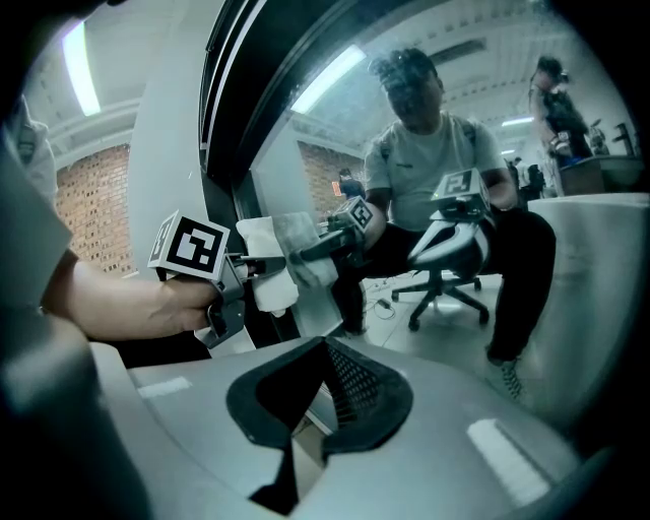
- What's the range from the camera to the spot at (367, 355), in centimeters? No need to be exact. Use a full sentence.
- The camera is separated from the spot at (367, 355) by 8cm.
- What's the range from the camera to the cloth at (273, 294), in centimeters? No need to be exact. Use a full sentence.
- The camera is separated from the cloth at (273, 294) by 24cm.
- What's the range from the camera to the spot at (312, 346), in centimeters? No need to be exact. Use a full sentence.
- The camera is separated from the spot at (312, 346) by 9cm.
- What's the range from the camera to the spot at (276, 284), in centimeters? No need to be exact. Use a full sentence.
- The camera is separated from the spot at (276, 284) by 25cm.
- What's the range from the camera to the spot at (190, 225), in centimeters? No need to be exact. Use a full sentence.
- The camera is separated from the spot at (190, 225) by 14cm.
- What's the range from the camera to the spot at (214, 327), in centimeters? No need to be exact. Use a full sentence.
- The camera is separated from the spot at (214, 327) by 16cm.
